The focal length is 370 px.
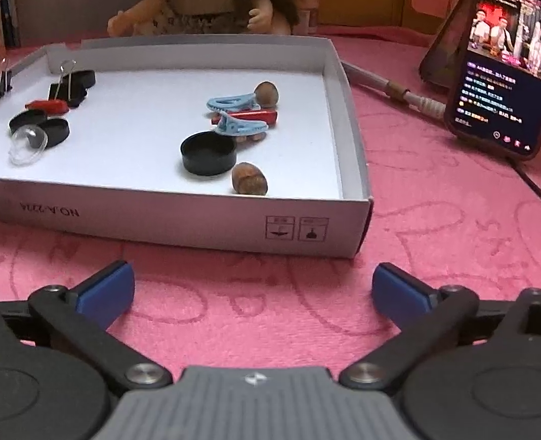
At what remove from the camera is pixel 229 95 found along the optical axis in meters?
0.292

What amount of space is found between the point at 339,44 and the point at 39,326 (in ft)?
1.406

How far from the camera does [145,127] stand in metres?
0.256

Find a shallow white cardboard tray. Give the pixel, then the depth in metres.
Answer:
(140,224), 0.167 metres

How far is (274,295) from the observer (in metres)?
0.161

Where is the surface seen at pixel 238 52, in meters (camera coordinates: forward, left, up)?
(0.324, 0.029, 0.154)

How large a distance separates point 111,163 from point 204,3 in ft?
0.811

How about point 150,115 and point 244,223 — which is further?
point 150,115

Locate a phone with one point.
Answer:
(503, 49)

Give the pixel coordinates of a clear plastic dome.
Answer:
[28,145]

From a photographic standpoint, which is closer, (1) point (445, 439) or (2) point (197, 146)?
(1) point (445, 439)

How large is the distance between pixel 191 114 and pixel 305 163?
100mm

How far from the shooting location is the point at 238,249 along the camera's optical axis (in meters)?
0.174

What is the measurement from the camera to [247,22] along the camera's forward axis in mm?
366

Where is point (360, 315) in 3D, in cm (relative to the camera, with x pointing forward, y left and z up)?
(15.4, -3.8, -4.1)

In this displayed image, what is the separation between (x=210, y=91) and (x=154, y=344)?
0.727 ft

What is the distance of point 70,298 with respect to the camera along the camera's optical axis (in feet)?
0.300

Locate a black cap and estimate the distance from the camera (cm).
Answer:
[209, 152], 21.6 cm

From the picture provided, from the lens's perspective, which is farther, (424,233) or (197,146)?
(197,146)

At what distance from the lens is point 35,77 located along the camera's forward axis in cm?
31.4

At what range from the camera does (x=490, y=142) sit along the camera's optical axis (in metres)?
0.236

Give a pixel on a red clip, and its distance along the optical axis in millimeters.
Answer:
[248,115], 253 millimeters
